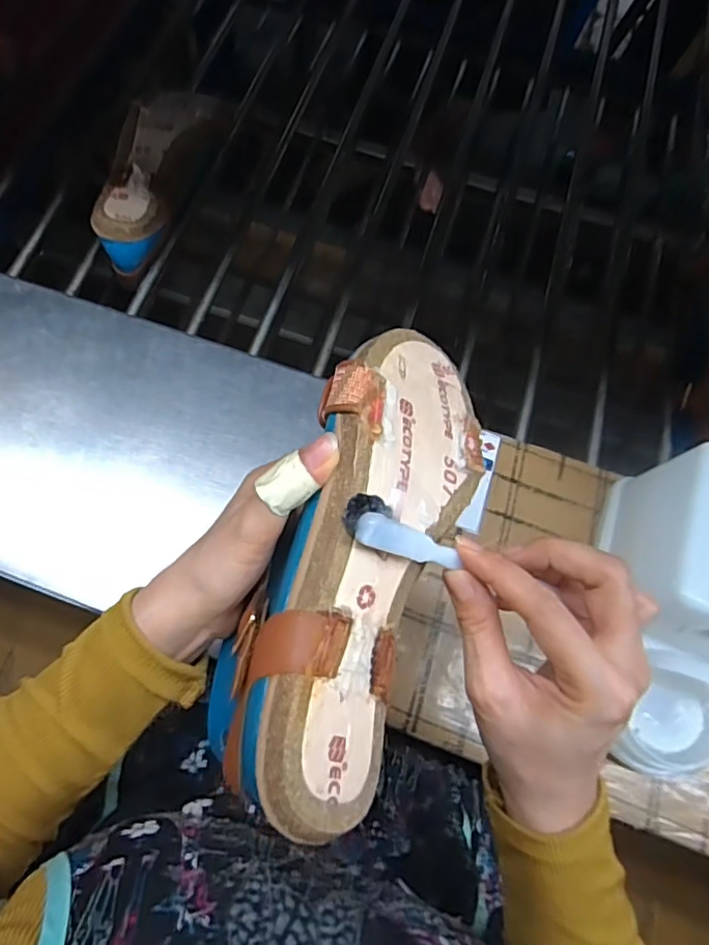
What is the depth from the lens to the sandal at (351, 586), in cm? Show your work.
Edge pixels: (434, 341), (265, 815)
True span parallel to the image plane ≈ 23.0 cm
Span in the image = √((434 − 265)² + (815 − 341)²) = 503 px
Focal length ≈ 590 px
Distance from the camera = focal length × true span ÷ span in the image = 590 × 23.0 ÷ 503 = 27.0 cm
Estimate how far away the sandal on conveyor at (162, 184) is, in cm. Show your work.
Edge pixels: (218, 99), (115, 274)
True span parallel to the image plane ≈ 20.5 cm
Span in the image = √((218 − 115)² + (274 − 99)²) = 203 px
Distance from the camera = focal length × true span ÷ span in the image = 590 × 20.5 ÷ 203 = 59.6 cm
